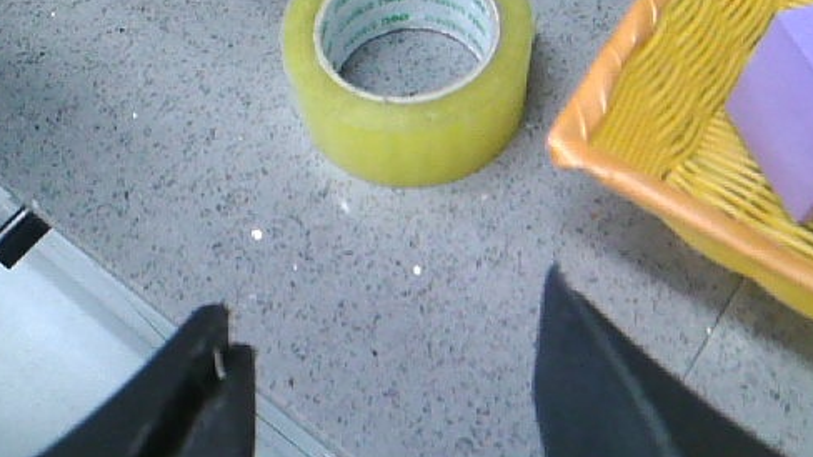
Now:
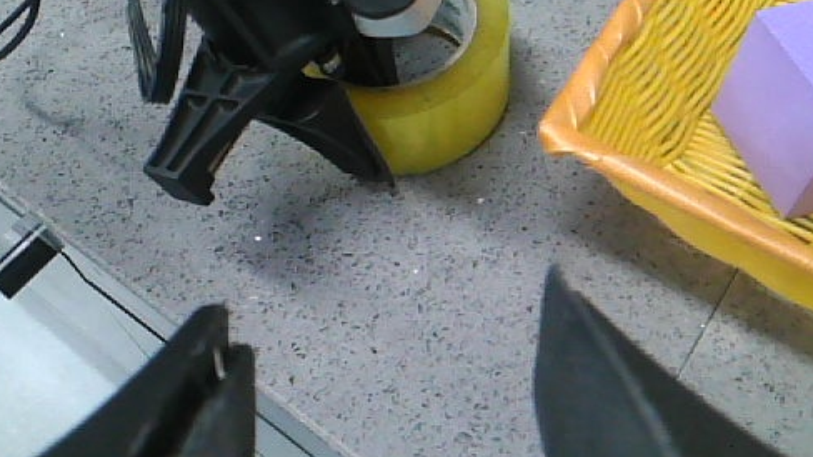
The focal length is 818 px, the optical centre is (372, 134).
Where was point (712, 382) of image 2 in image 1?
[716, 389]
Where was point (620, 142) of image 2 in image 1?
[630, 149]
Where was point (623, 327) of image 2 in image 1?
[628, 332]
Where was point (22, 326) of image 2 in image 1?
[24, 279]
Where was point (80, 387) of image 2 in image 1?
[84, 341]
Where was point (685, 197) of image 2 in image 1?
[698, 217]
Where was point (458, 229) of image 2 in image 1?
[462, 227]
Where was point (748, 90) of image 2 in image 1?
[765, 92]
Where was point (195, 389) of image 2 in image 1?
on the gripper
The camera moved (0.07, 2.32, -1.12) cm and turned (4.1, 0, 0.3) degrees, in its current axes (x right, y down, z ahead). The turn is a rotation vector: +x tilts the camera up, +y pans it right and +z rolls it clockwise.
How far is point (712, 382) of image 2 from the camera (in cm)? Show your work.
Same point in image 1: (716, 389)
Lens distortion: small
Without the rotation = (716, 389) rotated by (-4.1, 0, -0.3) degrees = (726, 453)
Parallax in y = 453 - 382 = 71 px
Pixels from centre = 453 - 134 = 319 px
Depth = (focal length × move down - pixels from centre × move ahead) / parallax = (818 × 2.32 - 319 × (-1.12)) / 71 = (1897.76 - (-357.28)) / 71 = 2255.04 / 71 = 31.8 cm
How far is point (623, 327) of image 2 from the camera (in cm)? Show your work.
Same point in image 1: (628, 332)
Lens distortion: small
Without the rotation = (628, 332) rotated by (-4.1, 0, -0.3) degrees = (634, 394)
Parallax in y = 394 - 327 = 67 px
Pixels from centre = 394 - 134 = 260 px
Depth = (focal length × move down - pixels from centre × move ahead) / parallax = (818 × 2.32 - 260 × (-1.12)) / 67 = (1897.76 - (-291.2)) / 67 = 2188.96 / 67 = 32.7 cm
